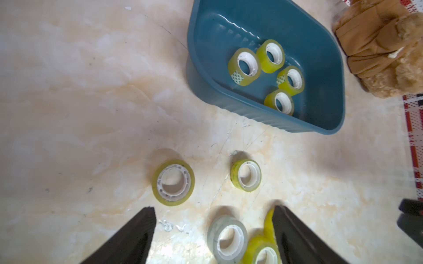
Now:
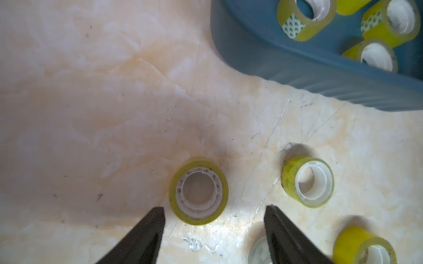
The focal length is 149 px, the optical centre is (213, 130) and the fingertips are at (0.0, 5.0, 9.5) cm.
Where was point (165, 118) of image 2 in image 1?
[149, 129]
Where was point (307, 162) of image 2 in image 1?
[245, 161]
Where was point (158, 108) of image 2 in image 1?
[144, 122]
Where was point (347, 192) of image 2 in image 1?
[271, 184]
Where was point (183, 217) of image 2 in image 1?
[161, 200]
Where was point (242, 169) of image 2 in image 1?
[204, 168]
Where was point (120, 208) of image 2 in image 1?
[108, 199]
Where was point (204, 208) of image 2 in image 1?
[176, 194]
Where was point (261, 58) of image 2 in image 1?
[216, 97]
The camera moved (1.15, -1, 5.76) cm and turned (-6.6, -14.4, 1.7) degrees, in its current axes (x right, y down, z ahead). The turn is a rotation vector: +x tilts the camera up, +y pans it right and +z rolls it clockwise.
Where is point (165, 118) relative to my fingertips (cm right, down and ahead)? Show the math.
Same point in image 1: (149, 129)
Lens distortion: small
Without the rotation = (149, 129) rotated by (6.6, 14.4, -1.7) degrees = (189, 114)
Disparity in x = 189 - 165 = 24 px
Pixels from centre = 189 - 213 = -24 px
Depth = (focal length · move right - pixels from centre · move ahead) / disparity = (149 · 1.15 - (-24) · 5.76) / 24 = (171.35 - (-138.24)) / 24 = 309.59 / 24 = 12.9 cm
Right of the camera = (x - centre x) · depth / focal length = (165 - 213) · 12.9 / 149 = -4.2 cm
Down from the camera = (y - centre y) · depth / focal length = (118 - 130) · 12.9 / 149 = -1.0 cm
Offset = (right, down, depth) - fingertips = (-4.2, -1.0, 12.9) - (0.0, 5.0, 9.5) = (-4.2, -6.0, 3.4) cm
Would closing now pinch that exact spot? no
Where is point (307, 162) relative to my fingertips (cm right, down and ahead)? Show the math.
Same point in image 1: (245, 161)
Lens distortion: small
Without the rotation = (245, 161) rotated by (6.6, 14.4, -1.7) degrees = (287, 144)
Disparity in x = 287 - 307 = -20 px
Pixels from centre = 287 - 213 = 74 px
Depth = (focal length · move right - pixels from centre · move ahead) / disparity = (149 · 1.15 - 74 · 5.76) / (-20) = (171.35 - 426.24) / (-20) = -254.89 / (-20) = 12.7 cm
Right of the camera = (x - centre x) · depth / focal length = (307 - 213) · 12.7 / 149 = 8.0 cm
Down from the camera = (y - centre y) · depth / focal length = (162 - 130) · 12.7 / 149 = 2.7 cm
Offset = (right, down, depth) - fingertips = (8.0, 2.7, 12.7) - (0.0, 5.0, 9.5) = (8.0, -2.3, 3.2) cm
Would closing now pinch that exact spot? no
